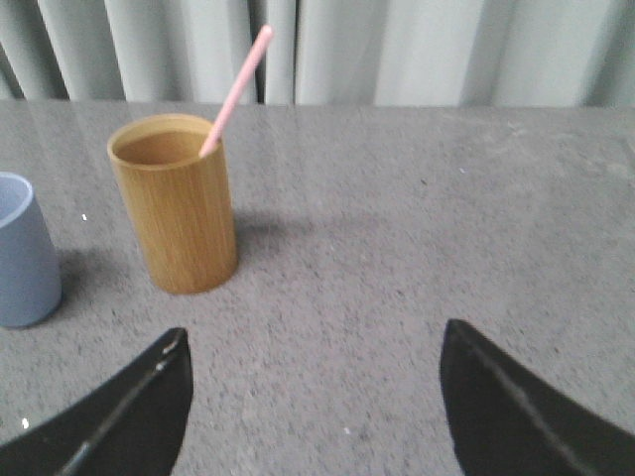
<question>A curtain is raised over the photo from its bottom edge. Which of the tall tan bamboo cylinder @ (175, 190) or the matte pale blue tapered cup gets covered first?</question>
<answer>The matte pale blue tapered cup</answer>
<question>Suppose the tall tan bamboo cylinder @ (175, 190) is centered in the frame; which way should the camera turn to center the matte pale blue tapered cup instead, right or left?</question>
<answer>Left</answer>
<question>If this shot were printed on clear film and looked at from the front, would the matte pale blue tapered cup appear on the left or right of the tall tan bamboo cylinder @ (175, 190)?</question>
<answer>Left</answer>
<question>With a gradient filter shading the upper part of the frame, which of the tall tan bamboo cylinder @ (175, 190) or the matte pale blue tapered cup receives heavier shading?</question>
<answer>The tall tan bamboo cylinder</answer>
